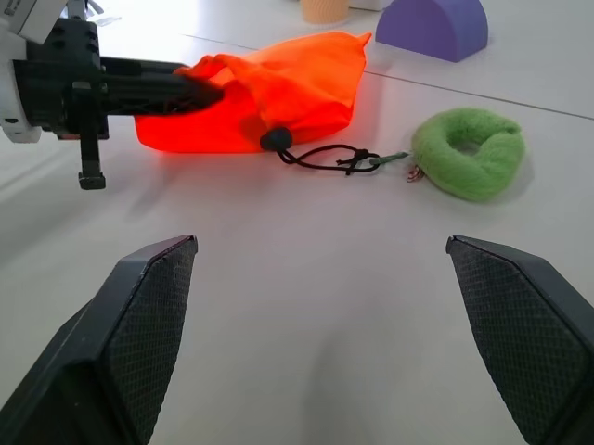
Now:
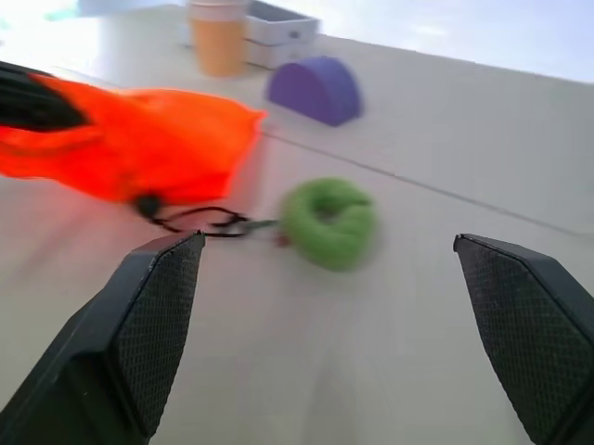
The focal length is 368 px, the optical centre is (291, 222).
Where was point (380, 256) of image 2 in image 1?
[528, 188]
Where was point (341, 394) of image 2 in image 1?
hidden
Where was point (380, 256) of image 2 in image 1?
[529, 188]
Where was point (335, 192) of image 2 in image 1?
[473, 121]
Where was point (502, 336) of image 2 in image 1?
on the gripper
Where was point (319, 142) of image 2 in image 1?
[441, 78]
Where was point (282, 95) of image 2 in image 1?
[394, 35]
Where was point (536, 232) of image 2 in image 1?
out of view
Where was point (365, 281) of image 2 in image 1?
[513, 213]
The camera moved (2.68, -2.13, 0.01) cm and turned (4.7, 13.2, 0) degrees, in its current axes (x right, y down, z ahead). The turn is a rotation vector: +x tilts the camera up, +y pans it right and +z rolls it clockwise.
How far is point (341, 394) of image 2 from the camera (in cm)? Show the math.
Match in image 1: hidden, so can't triangulate
Depth ≈ 15.7 cm
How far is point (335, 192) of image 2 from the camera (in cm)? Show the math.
Match in image 1: (473, 121)
Lens distortion: small
With the camera's turn undone = (473, 121) rotated by (-4.7, -13.2, 0) degrees = (375, 160)
Disparity in x = 375 - 335 = 40 px
Pixels from centre = 375 - 291 = 84 px
Depth = (focal length × move right - pixels from centre × move ahead) / disparity = (368 × 2.68 - 84 × 0.01) / 40 = (986.24 - 0.84) / 40 = 985.4 / 40 = 24.6 cm
